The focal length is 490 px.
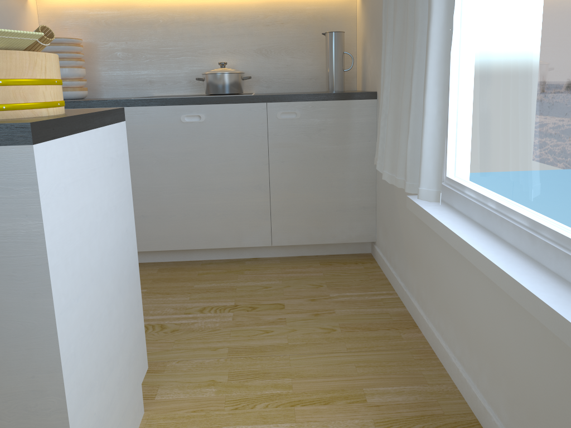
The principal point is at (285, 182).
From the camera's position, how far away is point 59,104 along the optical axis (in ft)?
3.73

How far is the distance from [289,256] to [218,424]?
1.49 m

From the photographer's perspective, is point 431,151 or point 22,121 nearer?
point 22,121

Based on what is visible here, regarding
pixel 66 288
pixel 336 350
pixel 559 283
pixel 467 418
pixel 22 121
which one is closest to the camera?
pixel 22 121

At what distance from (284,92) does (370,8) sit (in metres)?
0.78

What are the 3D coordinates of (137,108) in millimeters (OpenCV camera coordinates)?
(-790, -395, 2635)

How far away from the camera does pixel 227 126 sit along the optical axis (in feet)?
8.78

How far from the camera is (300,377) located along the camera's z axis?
1.72 metres

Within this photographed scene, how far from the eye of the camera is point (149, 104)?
8.64 ft

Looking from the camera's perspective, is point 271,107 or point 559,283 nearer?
point 559,283

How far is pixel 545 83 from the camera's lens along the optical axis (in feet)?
4.06

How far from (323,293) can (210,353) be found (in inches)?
27.7

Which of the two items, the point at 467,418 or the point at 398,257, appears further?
the point at 398,257

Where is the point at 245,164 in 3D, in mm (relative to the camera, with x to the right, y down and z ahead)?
(-220, -100, 2719)

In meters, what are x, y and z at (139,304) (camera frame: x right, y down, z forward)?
(-0.46, 0.38, 1.55)

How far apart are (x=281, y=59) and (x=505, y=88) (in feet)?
6.37

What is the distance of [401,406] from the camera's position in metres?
1.55

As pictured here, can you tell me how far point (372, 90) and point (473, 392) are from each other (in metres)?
1.72

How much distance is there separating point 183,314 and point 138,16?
1.92 meters

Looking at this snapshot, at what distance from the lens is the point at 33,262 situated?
92 centimetres

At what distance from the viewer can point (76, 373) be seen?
3.38ft

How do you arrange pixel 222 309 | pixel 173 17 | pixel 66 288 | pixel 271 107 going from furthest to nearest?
1. pixel 173 17
2. pixel 271 107
3. pixel 222 309
4. pixel 66 288

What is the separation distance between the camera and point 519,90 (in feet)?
4.48
